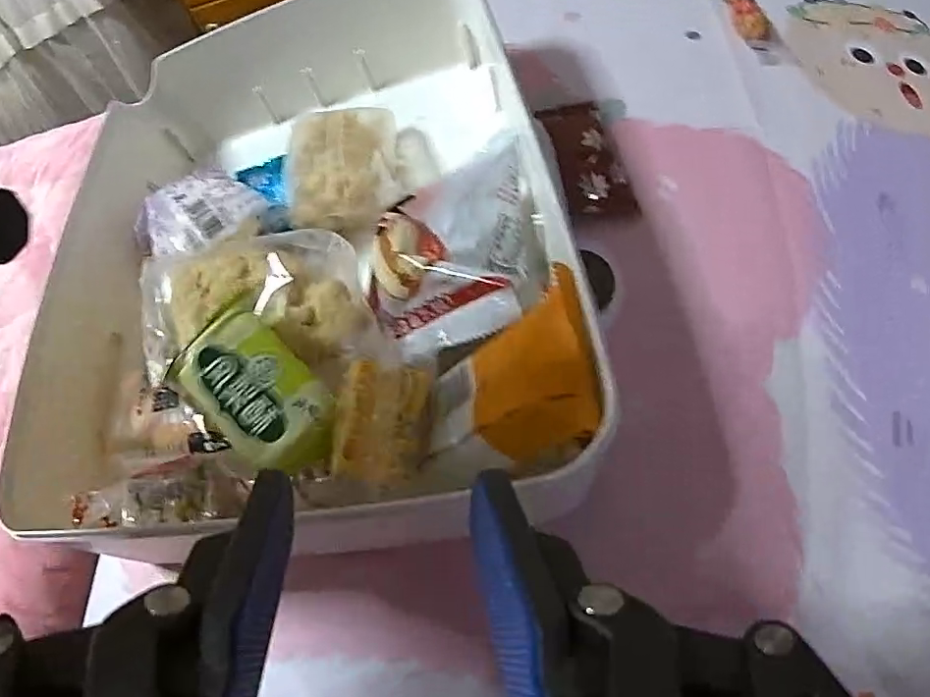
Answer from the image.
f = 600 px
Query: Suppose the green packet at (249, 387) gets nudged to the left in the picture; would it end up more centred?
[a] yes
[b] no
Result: b
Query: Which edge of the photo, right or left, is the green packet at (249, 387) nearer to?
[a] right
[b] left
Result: b
